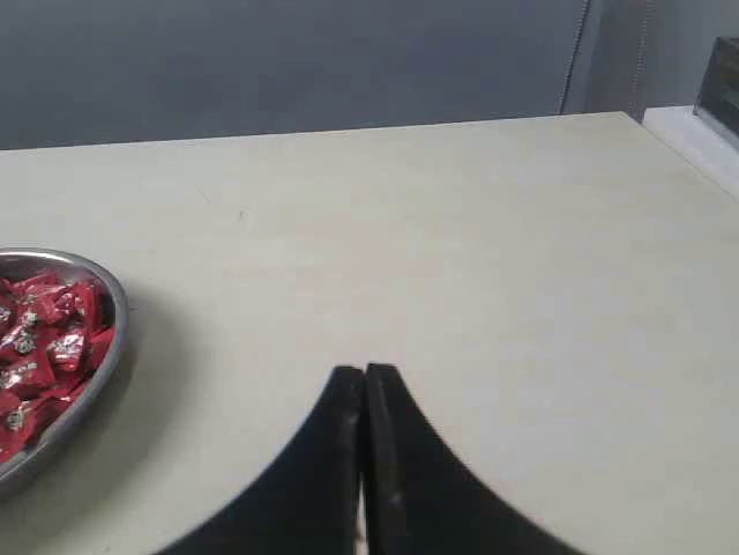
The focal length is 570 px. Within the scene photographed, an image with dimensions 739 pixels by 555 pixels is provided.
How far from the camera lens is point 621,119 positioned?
2.218 ft

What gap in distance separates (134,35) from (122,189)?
0.341 meters

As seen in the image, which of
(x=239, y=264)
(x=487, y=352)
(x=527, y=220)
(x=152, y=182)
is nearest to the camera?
(x=487, y=352)

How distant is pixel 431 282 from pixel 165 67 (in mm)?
588

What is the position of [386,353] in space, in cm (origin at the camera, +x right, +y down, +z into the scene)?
(1.2, 6.5, 37.1)

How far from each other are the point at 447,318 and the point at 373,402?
0.306m

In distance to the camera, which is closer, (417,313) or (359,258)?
(417,313)

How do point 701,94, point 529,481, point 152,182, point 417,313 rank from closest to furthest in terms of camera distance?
point 529,481, point 417,313, point 152,182, point 701,94

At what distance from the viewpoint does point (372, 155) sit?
60.9cm

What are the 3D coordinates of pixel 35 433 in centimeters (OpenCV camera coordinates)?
(-17.8, 9.6, 30.7)

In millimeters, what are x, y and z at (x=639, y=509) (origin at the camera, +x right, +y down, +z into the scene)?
(133, 126, 283)

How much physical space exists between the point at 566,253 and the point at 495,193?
0.106m

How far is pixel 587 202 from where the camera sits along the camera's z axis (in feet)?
1.712

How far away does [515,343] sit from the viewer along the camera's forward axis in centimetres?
37.6

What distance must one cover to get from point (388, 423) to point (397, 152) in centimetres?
54.3

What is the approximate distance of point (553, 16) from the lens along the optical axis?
876 mm

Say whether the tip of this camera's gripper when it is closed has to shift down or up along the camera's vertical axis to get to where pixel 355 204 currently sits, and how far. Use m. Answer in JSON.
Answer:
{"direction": "up", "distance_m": 0.077}

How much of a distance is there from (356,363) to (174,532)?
0.138 m

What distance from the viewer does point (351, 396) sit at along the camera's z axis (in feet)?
0.328

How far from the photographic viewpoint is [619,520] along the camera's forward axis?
0.911 ft

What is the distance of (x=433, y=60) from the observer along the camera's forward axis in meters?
0.879

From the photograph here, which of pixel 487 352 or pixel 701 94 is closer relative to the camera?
pixel 487 352

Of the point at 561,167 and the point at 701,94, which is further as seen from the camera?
the point at 701,94

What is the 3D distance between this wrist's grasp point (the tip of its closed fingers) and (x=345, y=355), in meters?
0.251

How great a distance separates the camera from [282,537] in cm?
6.1

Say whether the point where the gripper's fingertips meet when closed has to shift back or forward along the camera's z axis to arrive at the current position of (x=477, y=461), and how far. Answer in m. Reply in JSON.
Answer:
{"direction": "forward", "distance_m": 0.185}

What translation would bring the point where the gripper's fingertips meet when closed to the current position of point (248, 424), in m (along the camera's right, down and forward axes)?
(-0.067, 0.066, 0.205)
